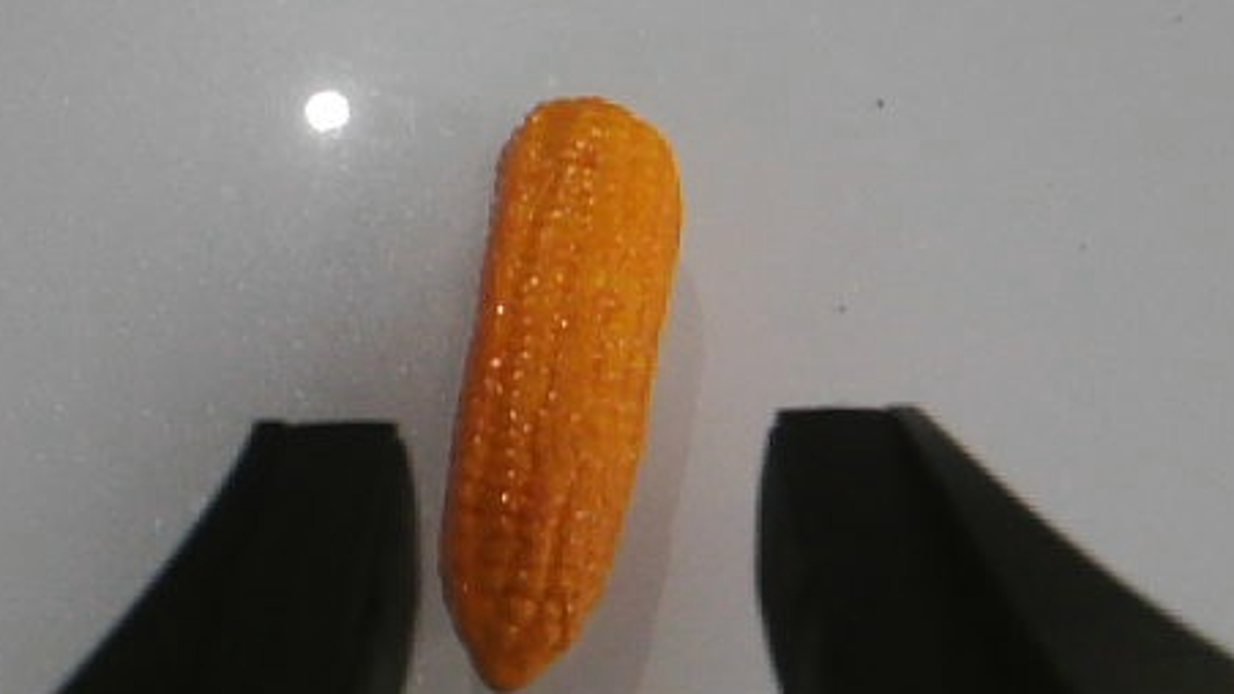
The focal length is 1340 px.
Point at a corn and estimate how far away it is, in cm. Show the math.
Pixel: (585, 209)
Edges: (509, 689), (605, 101)
Span in pixels = √((605 − 509)² + (689 − 101)²) = 596 px
True span ≈ 13.2 cm
Depth = focal length × true span ÷ span in pixels = 1340 × 13.2 ÷ 596 = 29.7 cm
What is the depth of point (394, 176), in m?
0.357
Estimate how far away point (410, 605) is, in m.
0.100
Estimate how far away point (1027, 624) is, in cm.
8.6
